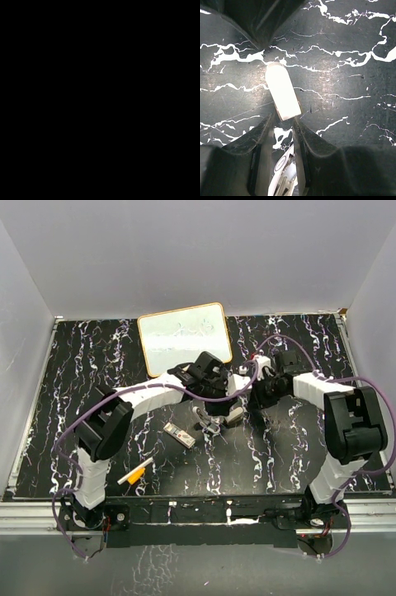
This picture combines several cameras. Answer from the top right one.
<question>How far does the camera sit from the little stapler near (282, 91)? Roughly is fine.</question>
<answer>The range from the camera to the little stapler near (282, 91) is 157 mm.</answer>
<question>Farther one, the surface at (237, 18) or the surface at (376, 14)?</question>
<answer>Of the surface at (237, 18) and the surface at (376, 14), the one sitting further away is the surface at (376, 14).</answer>
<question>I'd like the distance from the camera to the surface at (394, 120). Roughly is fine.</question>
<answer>The distance from the camera to the surface at (394, 120) is 217 mm.</answer>
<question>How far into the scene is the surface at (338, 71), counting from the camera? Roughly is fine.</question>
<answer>The photo places the surface at (338, 71) at a depth of 203 mm.</answer>
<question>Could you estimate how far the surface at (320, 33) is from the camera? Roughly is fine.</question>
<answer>The z-distance from the camera to the surface at (320, 33) is 197 mm.</answer>
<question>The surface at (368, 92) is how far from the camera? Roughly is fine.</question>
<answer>The distance between the camera and the surface at (368, 92) comes out to 209 mm.</answer>
